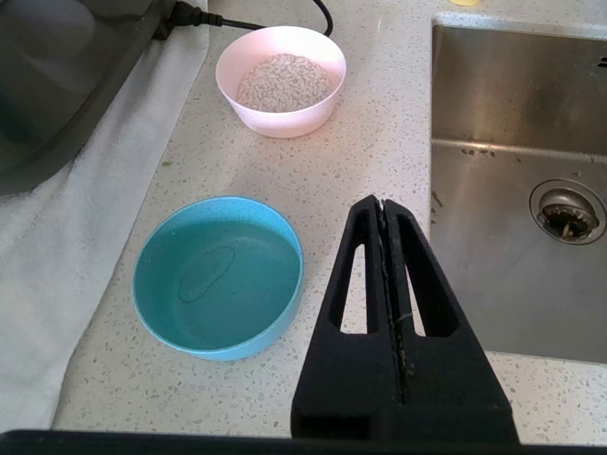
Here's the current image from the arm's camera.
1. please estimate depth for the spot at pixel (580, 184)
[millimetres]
That's 495 mm.
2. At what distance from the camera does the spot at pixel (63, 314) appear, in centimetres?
Maybe 33.4 cm.
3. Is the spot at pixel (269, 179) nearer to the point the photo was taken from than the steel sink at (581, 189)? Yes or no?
Yes
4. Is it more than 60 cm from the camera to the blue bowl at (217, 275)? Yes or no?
No
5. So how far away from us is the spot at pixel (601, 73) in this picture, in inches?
It's roughly 17.2 in from the lens.
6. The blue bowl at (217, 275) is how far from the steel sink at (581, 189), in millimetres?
Somewhere around 461 mm.
